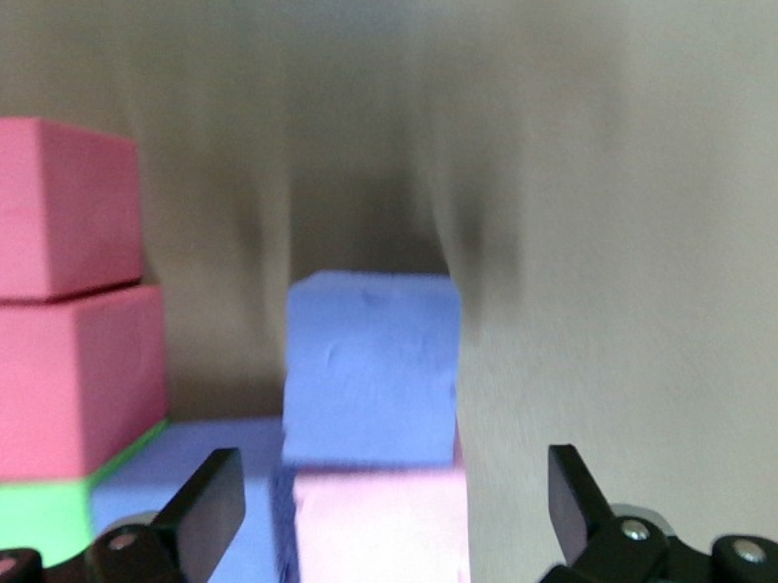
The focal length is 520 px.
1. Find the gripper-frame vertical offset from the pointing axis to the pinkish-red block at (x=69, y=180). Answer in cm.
up: 8.6 centimeters
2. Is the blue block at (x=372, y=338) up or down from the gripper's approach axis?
up
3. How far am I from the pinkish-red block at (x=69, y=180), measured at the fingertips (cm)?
14.7 centimeters
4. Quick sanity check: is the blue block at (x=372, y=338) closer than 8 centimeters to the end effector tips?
yes
